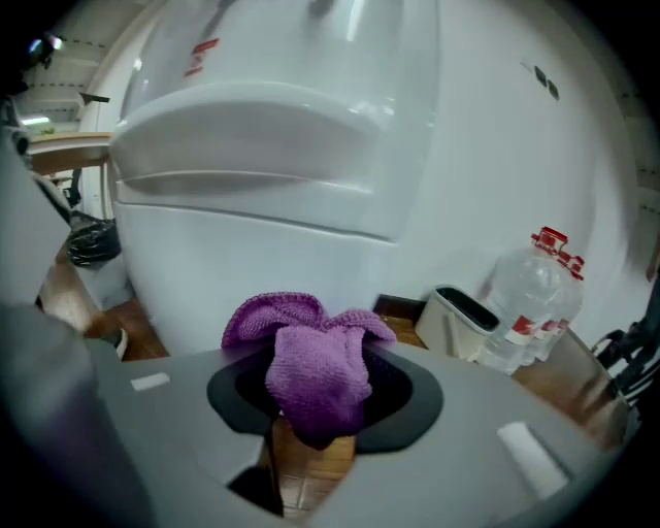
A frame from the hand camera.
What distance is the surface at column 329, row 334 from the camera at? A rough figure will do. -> 3 inches
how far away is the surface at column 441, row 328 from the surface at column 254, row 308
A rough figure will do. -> 21 inches
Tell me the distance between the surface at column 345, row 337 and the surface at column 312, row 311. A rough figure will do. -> 1 inch
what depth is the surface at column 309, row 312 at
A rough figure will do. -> 3 inches
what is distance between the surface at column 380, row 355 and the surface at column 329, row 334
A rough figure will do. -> 1 inch
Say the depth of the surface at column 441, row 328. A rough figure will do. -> 16 inches
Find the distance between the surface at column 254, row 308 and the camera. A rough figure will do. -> 4 inches
